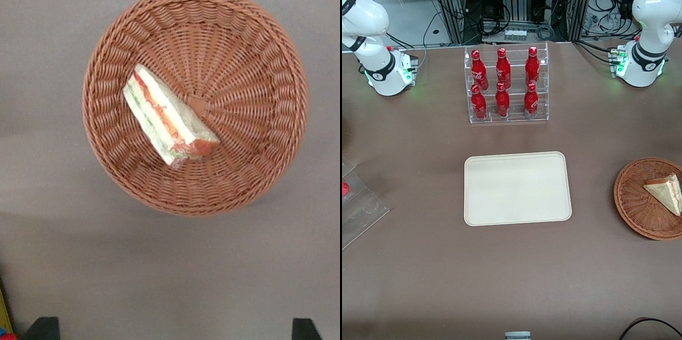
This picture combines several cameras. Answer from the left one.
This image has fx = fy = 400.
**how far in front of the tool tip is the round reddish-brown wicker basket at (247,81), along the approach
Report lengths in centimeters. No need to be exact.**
41 cm

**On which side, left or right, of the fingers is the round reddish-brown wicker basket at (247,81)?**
Right

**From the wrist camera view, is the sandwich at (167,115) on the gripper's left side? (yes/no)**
Yes

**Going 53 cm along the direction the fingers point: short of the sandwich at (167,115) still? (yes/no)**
No

